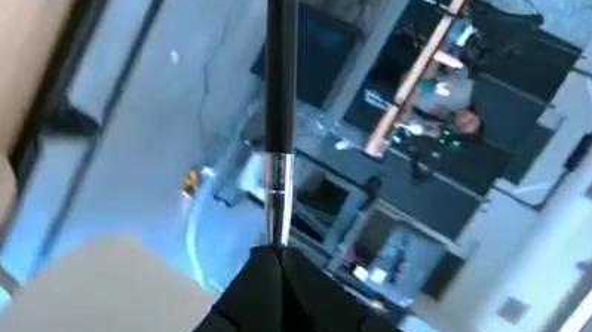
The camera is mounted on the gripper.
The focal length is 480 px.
- the spot at (493, 183) behind the dark handle at (279, 27) (depth): 3.5m
- the spot at (380, 239) behind the spot at (51, 227) (depth): 1.4m
- the spot at (520, 128) behind the spot at (64, 223) (depth): 1.7m
- the spot at (380, 239) to the dark handle at (279, 27) straight line: 3.3m
- estimated depth of the spot at (413, 184): 3.6m
- the spot at (393, 215) depth from viewpoint: 3.5m
